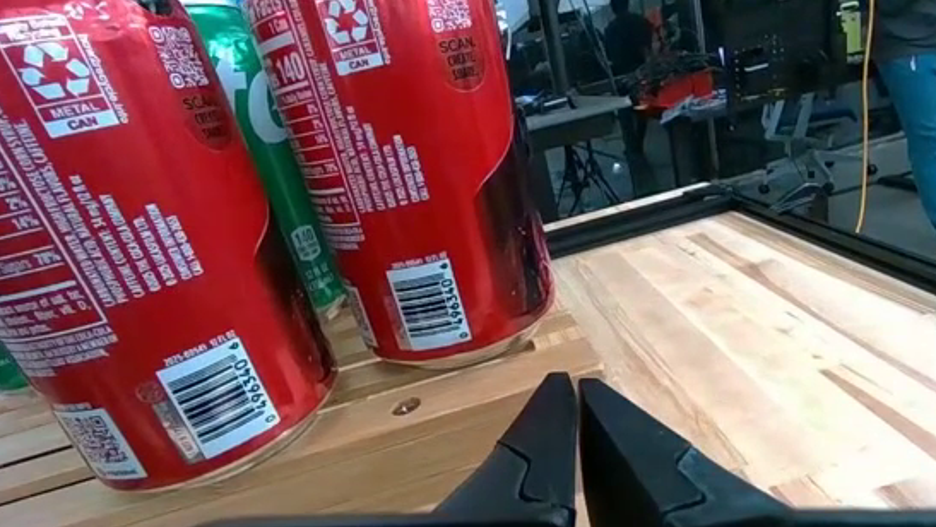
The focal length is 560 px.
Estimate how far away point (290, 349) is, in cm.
14.1
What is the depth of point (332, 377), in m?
0.159
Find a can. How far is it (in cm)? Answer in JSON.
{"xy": [384, 64], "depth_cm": 13.5}
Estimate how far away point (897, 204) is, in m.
2.900
